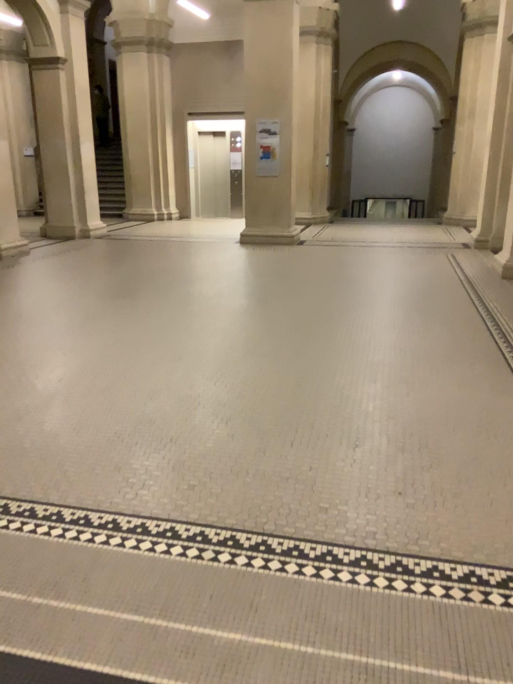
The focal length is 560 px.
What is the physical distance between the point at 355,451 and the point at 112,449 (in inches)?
48.5

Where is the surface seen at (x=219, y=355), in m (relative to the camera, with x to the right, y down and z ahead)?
(-0.27, 0.16, 4.22)

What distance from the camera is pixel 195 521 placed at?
2287mm

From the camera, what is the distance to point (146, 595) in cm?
189

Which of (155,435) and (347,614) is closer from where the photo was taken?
(347,614)

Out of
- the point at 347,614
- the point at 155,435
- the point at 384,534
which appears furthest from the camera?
the point at 155,435

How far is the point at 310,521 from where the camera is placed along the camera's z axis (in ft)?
7.52

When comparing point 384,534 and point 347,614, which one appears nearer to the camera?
point 347,614

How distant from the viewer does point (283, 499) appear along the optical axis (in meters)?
2.43

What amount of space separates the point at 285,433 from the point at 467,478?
93 cm

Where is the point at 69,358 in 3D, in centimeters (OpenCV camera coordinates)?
(-137, 17, 414)

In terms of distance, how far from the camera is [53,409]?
333 cm

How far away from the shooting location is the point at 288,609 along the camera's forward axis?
1.83 metres

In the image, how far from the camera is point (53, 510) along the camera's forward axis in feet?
7.77

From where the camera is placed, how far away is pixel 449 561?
2.05 metres

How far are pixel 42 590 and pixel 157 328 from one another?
3.08 meters

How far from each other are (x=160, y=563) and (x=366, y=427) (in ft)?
4.77

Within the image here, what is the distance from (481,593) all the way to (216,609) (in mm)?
885

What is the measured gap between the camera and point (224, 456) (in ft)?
9.13

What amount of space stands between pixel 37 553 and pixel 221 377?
6.17 feet

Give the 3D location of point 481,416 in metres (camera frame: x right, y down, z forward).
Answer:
(1.29, 0.47, 3.23)

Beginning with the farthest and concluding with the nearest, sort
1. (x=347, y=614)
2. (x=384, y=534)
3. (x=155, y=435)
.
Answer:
1. (x=155, y=435)
2. (x=384, y=534)
3. (x=347, y=614)
